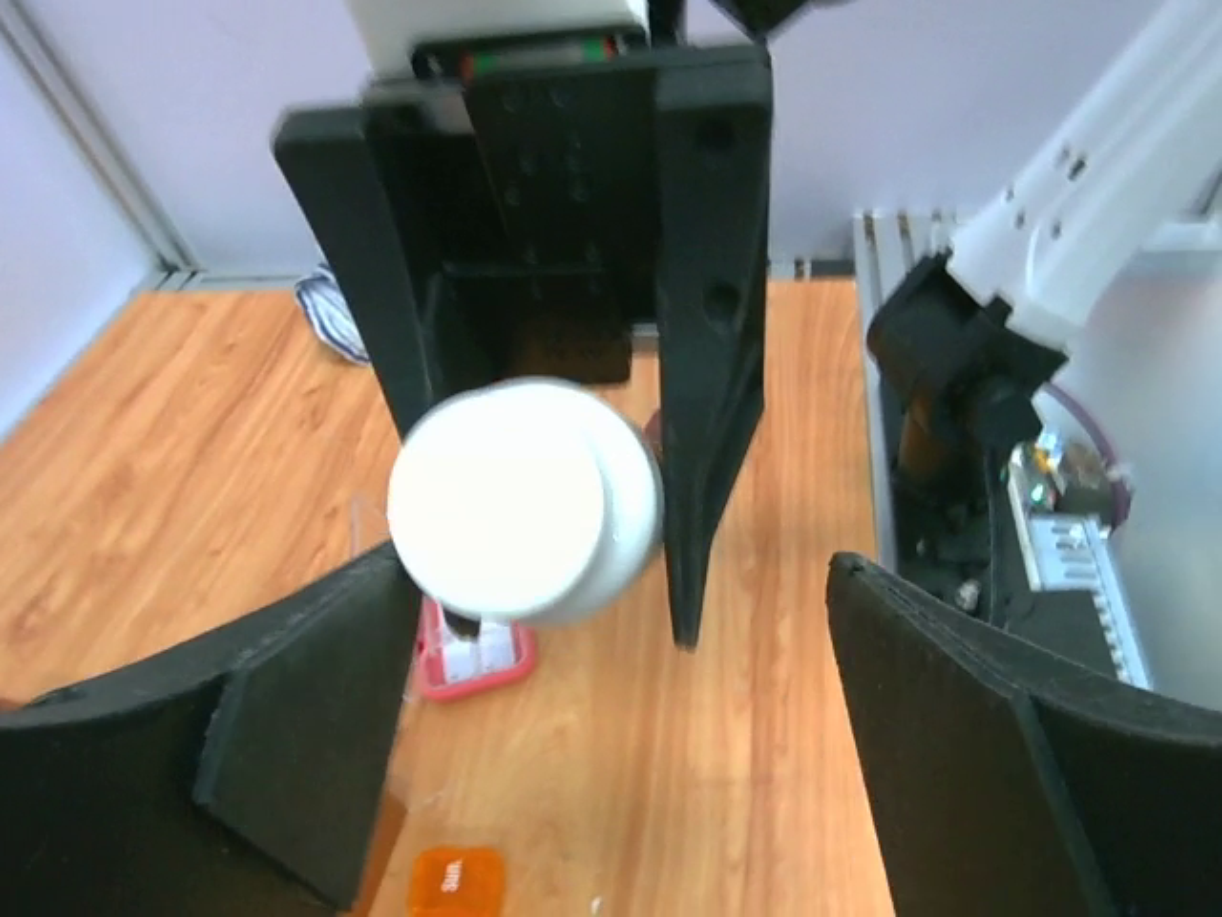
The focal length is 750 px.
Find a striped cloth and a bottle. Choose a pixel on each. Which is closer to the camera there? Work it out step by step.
Striped cloth: at (319, 297), depth ≈ 67.8 cm
Bottle: at (524, 497), depth ≈ 12.7 cm
Depths: 12.7 < 67.8
Answer: bottle
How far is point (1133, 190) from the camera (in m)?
0.309
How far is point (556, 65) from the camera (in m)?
0.144
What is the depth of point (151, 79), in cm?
68.0
